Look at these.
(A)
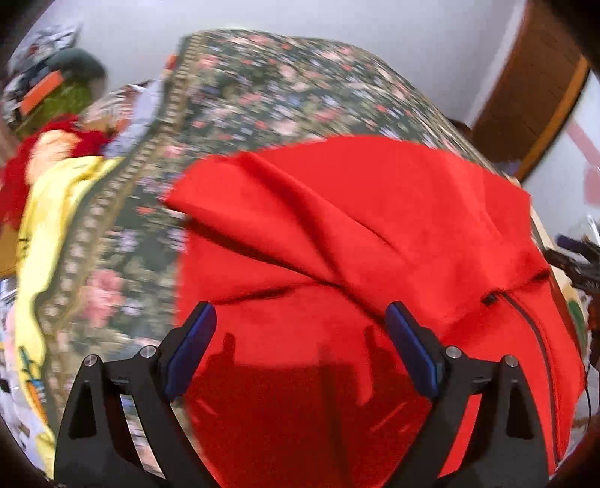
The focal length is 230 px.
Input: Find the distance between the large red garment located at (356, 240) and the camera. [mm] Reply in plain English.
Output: The camera is 167 mm from the large red garment located at (356, 240).
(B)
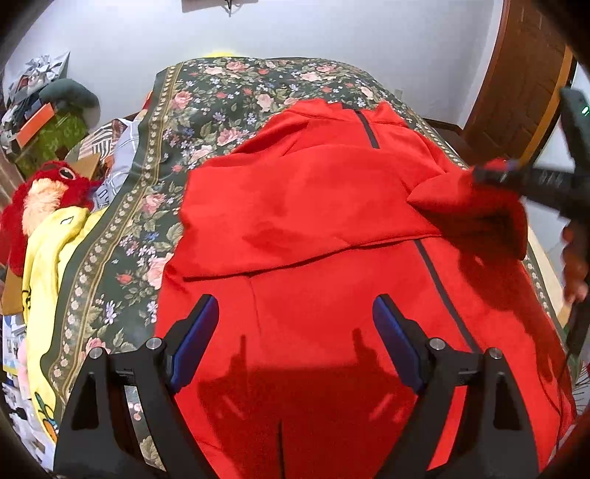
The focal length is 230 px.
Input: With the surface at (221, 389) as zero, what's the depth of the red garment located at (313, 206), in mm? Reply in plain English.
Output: Estimated 100 mm.
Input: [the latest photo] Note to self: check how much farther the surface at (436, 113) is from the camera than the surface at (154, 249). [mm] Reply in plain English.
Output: Something like 1242 mm.
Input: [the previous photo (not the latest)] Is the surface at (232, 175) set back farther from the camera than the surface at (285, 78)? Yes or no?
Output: No
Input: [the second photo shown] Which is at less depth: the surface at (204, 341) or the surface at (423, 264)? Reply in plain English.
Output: The surface at (204, 341), I think.
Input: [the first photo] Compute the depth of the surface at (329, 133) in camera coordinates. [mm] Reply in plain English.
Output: I'd estimate 273 mm.
